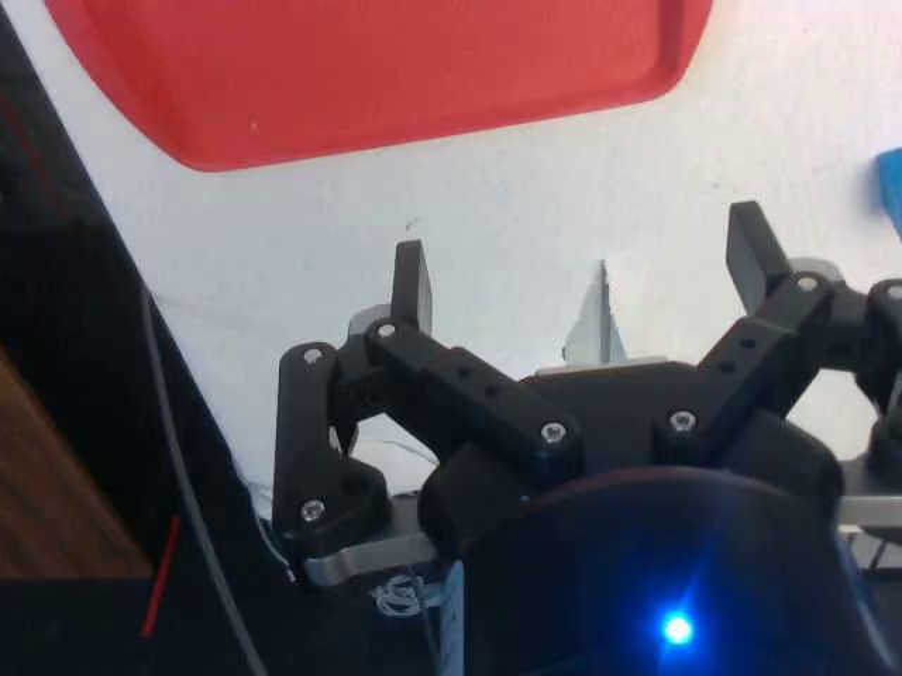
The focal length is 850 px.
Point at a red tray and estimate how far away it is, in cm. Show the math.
Pixel: (233, 83)
Edge pixels: (99, 85), (672, 85)
Span in the image = 672 - 99 = 573 px
Physical span: about 36.9 cm
Depth = focal length * physical span / span in the image = 850 * 36.9 / 573 = 54.7 cm
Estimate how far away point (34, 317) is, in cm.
150.9
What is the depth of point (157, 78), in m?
0.57
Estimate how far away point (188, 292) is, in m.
0.72
